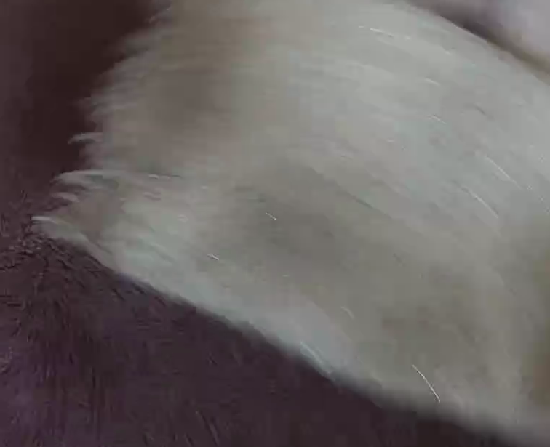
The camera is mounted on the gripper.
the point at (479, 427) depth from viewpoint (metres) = 0.137
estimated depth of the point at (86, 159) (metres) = 0.140
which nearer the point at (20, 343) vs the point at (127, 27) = point at (20, 343)
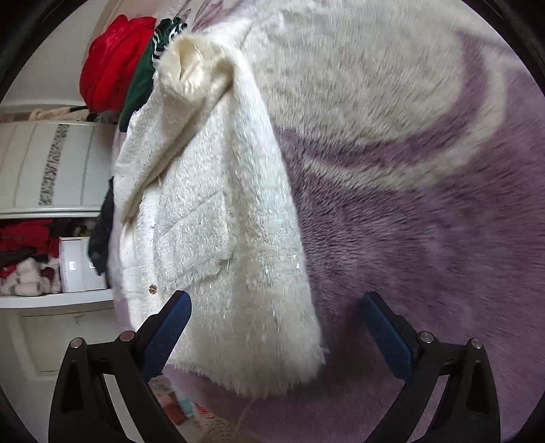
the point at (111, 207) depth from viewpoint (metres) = 0.712
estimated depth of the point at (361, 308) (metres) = 0.100
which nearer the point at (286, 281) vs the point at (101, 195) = point at (286, 281)
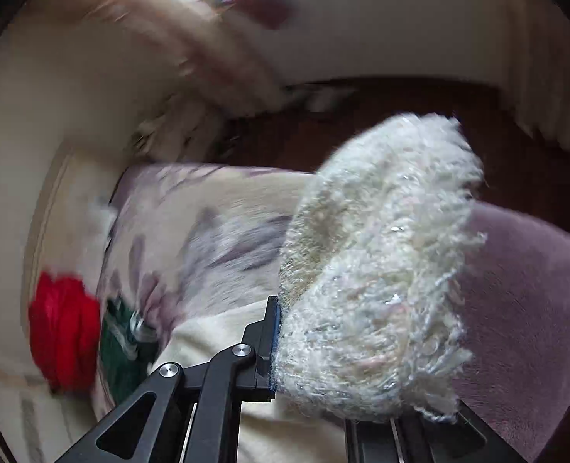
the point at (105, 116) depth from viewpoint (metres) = 1.122
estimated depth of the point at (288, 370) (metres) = 0.068
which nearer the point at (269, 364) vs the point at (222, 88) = point at (269, 364)
